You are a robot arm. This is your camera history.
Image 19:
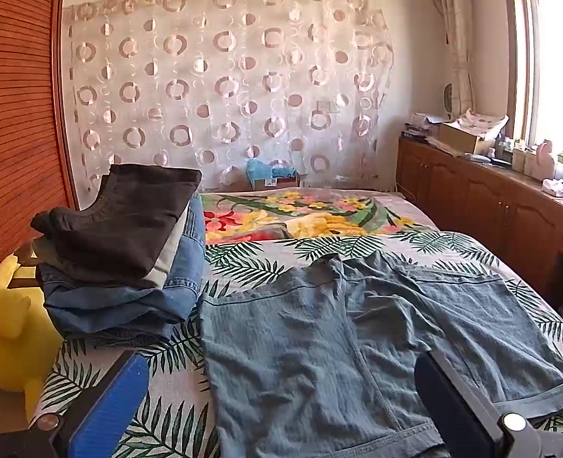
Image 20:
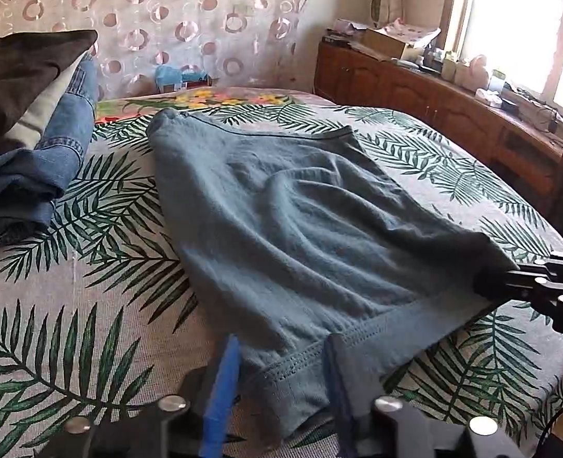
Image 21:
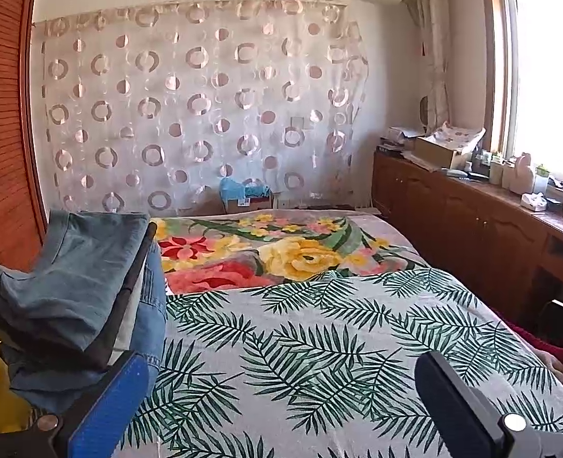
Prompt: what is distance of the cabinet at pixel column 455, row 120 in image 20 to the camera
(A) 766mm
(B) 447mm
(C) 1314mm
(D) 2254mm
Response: C

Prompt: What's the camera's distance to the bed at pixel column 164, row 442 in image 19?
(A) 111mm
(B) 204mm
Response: B

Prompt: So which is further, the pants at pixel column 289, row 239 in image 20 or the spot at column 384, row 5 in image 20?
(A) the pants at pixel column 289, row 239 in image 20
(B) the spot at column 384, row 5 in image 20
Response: B

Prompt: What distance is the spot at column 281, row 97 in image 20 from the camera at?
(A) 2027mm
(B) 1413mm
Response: B

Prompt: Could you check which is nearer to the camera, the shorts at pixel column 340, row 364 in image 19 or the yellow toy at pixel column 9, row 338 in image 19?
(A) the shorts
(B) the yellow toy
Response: A

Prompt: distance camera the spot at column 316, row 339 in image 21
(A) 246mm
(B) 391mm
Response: B

